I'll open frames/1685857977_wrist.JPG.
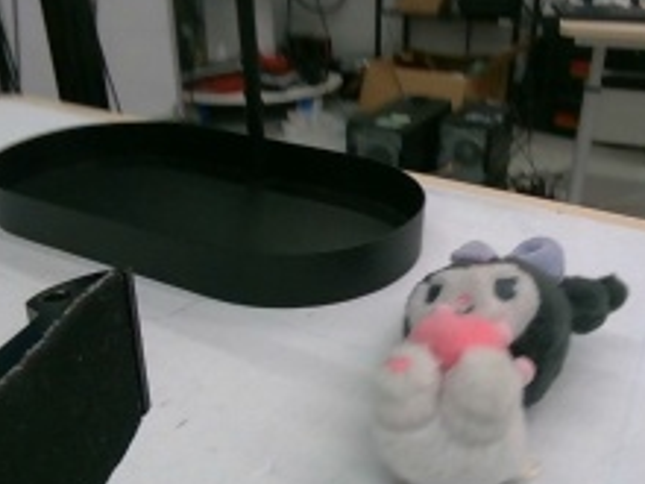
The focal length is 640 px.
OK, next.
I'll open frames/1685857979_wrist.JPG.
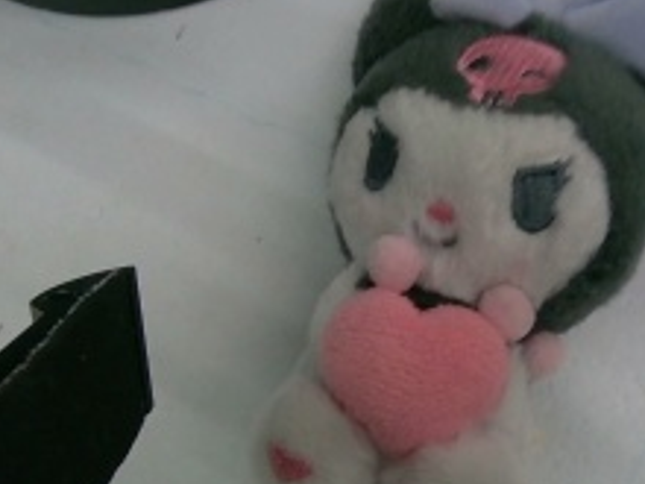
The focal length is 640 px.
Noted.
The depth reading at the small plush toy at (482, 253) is 0.10 m.
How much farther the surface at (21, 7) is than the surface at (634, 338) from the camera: 0.04 m.
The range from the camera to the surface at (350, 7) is 0.17 m.
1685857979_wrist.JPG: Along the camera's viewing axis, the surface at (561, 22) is 0.11 m out.
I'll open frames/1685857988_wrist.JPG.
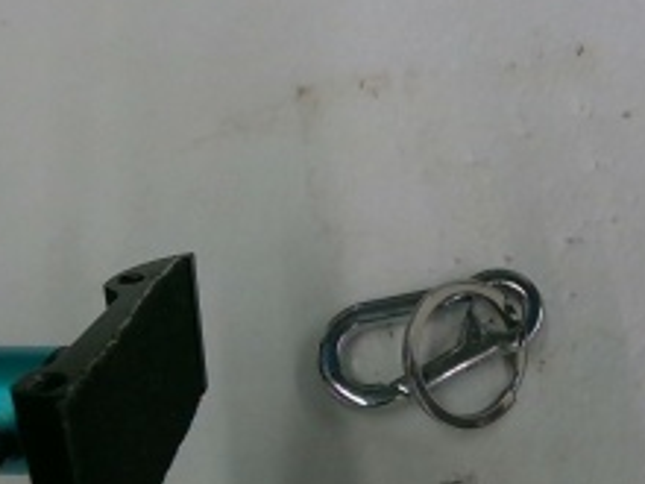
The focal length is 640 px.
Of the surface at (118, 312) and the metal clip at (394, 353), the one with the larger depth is the metal clip at (394, 353).
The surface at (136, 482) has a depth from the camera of 0.08 m.
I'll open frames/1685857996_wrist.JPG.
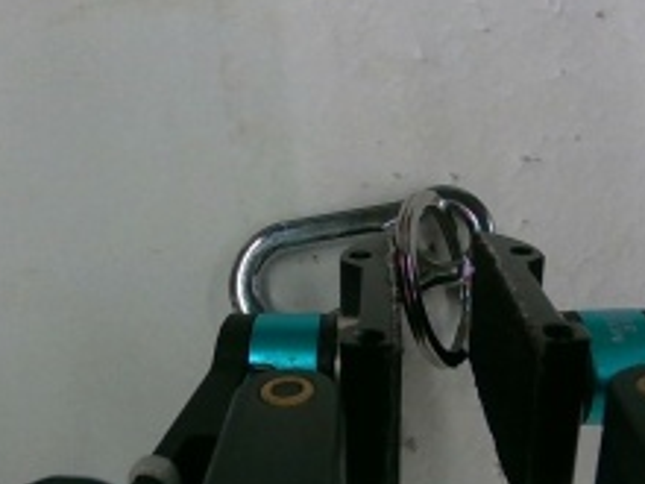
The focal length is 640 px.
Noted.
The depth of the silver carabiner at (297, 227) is 0.12 m.
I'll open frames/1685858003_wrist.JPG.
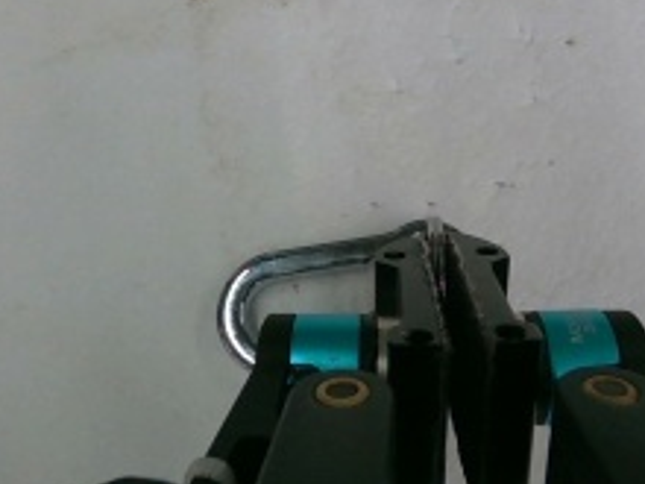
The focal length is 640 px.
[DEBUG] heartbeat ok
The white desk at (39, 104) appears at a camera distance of 0.13 m.
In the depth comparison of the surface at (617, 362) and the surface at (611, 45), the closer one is the surface at (617, 362).
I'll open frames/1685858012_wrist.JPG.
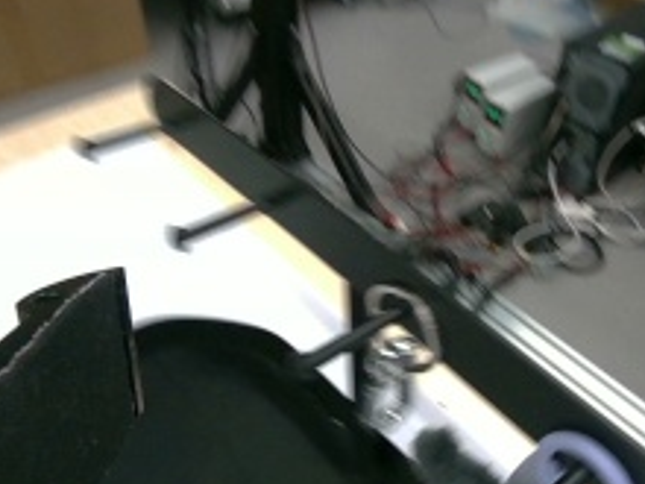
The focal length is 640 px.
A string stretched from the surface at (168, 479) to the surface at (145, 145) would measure 0.32 m.
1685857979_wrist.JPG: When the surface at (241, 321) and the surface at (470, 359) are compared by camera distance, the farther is the surface at (241, 321).
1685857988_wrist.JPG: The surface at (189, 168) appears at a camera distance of 0.16 m.
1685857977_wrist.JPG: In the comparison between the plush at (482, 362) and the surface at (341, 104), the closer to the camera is the plush at (482, 362).
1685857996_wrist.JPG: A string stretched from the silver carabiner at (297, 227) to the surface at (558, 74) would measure 0.06 m.
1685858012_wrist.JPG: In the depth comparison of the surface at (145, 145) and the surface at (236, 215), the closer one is the surface at (236, 215).
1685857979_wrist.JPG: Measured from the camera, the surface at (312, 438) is 0.10 m away.
